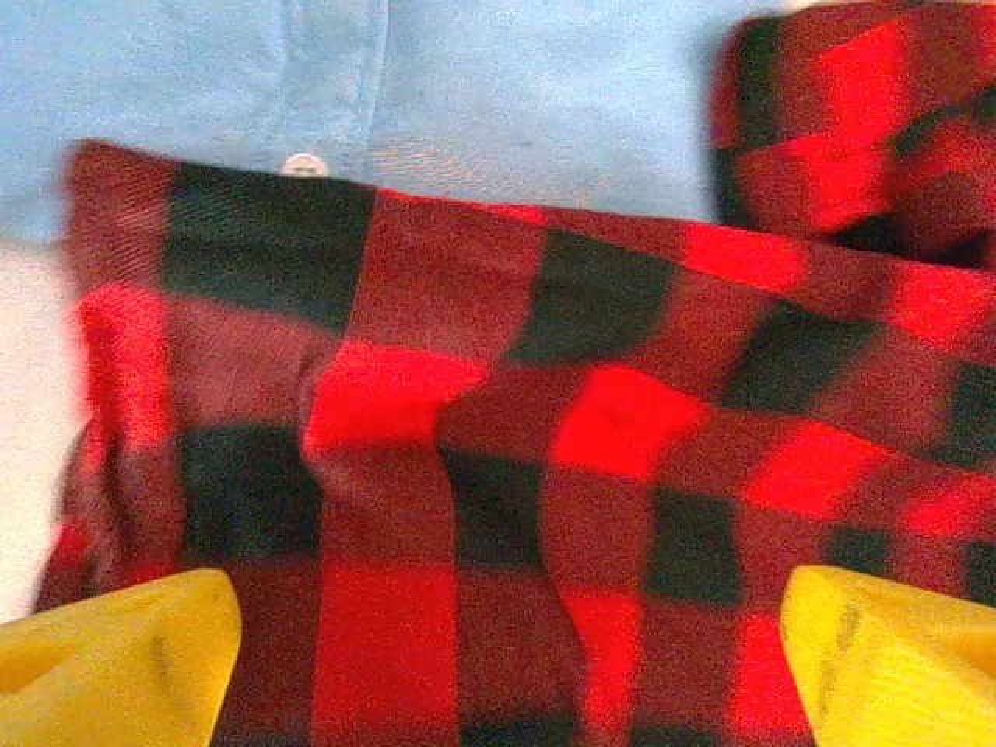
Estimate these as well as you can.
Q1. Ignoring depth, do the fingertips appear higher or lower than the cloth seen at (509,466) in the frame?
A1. In the frame, the fingertips appear lower than the cloth seen at (509,466).

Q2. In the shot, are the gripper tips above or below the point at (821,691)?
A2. The gripper tips appear above the point at (821,691) in the shot.

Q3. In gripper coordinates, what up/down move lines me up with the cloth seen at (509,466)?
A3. The gripper should go 3.8 cm down.

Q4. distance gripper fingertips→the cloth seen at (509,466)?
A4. 9.9 cm, roughly.

